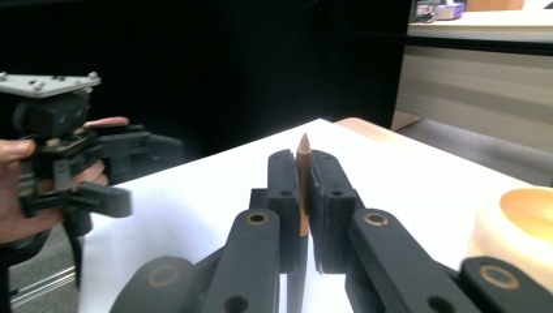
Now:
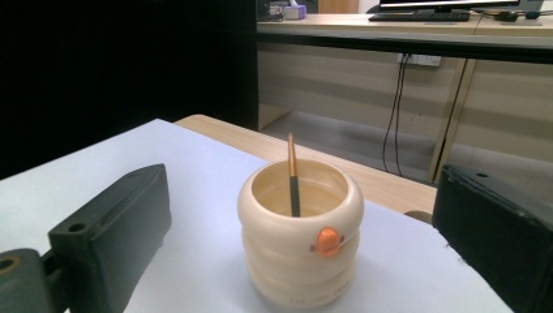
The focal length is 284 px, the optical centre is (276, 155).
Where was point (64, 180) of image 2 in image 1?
[254, 164]
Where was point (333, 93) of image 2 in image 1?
[485, 104]
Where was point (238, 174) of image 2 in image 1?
[416, 185]
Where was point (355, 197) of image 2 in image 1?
out of view
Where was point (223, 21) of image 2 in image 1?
[371, 24]
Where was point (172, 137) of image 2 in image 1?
[338, 138]
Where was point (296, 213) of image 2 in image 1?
hidden
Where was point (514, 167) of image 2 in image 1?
out of view
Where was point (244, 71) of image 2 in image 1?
[385, 74]
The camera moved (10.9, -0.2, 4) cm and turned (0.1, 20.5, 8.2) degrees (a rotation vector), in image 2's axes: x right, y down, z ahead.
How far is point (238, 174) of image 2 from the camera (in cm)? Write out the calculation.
Match in image 1: (416, 185)
Lens distortion: small
Corrected for the turn = (416, 185) rotated by (-0.1, -20.5, -8.2) degrees = (307, 171)
Parallax in x = 307 - 238 = 69 px
Pixels from centre = 307 - 276 = 31 px
Depth = (focal length · move right - pixels from centre · move ahead) / parallax = (284 · 10.9 - 31 · 4) / 69 = (3095.6 - 124) / 69 = 2971.6 / 69 = 43.1 cm
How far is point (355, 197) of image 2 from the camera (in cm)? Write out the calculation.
Match in image 1: out of view, so can't triangulate
Estimated depth ≈ 21.7 cm
